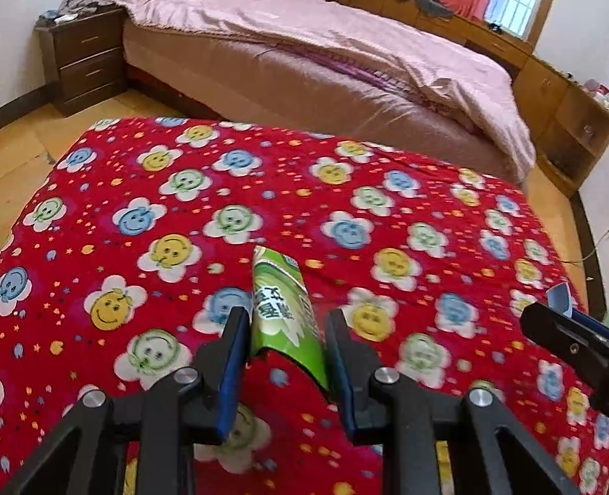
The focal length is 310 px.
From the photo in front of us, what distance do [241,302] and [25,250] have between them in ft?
0.563

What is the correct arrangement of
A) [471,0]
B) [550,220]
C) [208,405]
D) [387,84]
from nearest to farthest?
[208,405] → [387,84] → [550,220] → [471,0]

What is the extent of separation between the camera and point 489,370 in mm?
183

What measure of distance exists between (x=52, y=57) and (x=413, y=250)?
176.1 centimetres

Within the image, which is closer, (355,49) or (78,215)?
(78,215)

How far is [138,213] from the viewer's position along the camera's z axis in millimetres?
211

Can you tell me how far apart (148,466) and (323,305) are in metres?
0.157

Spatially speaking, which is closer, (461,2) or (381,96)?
(381,96)

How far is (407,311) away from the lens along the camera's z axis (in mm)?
204

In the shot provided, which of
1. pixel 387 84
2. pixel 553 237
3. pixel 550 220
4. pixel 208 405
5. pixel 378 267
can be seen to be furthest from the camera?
pixel 550 220

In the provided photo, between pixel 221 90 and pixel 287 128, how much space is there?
1.081 ft

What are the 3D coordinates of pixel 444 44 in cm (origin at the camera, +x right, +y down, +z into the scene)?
(94.2, -132.1, 159.2)

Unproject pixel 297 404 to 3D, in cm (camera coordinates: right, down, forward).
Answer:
(-0.3, 8.4, 15.2)

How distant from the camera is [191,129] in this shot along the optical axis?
0.961 ft

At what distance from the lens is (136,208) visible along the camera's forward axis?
21.4 cm

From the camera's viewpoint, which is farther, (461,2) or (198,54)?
(461,2)

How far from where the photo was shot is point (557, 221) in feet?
5.024

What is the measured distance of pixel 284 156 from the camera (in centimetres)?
29.0

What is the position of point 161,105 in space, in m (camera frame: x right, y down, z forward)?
(-0.701, -0.698, 1.319)

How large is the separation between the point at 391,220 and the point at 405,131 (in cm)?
64.7

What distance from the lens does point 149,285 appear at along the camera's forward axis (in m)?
0.178

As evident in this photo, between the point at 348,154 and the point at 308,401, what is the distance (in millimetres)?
241

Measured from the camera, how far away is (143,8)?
1.080 m
